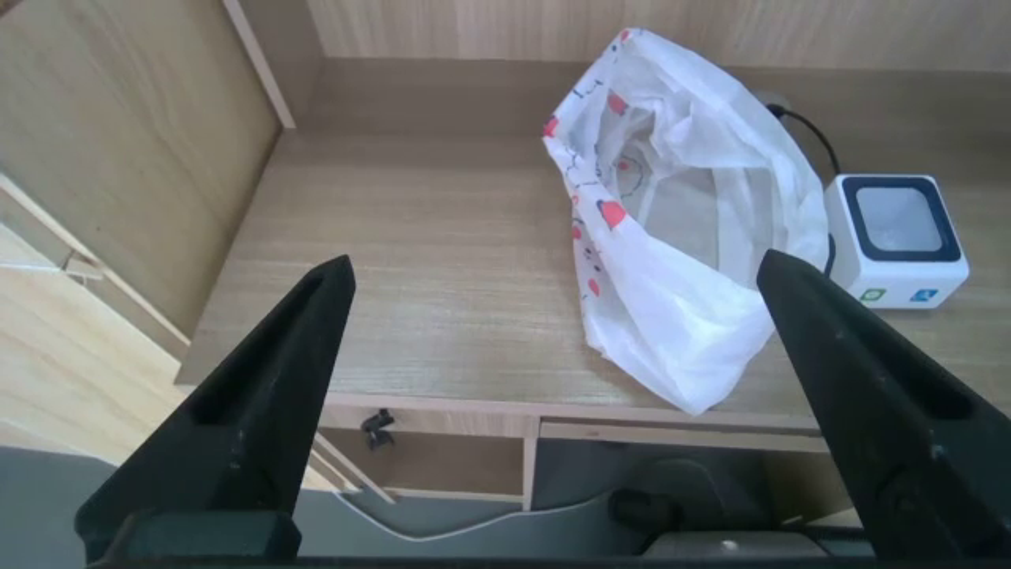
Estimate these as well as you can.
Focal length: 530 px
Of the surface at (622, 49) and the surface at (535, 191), the surface at (535, 191) is lower.
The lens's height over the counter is 40.5cm.
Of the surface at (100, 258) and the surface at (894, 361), the surface at (894, 361) is higher.
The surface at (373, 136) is 0.0cm above the counter.
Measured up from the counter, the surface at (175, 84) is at 12.7cm.
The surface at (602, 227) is 9.0cm above the counter.
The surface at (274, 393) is 32.3cm above the counter.
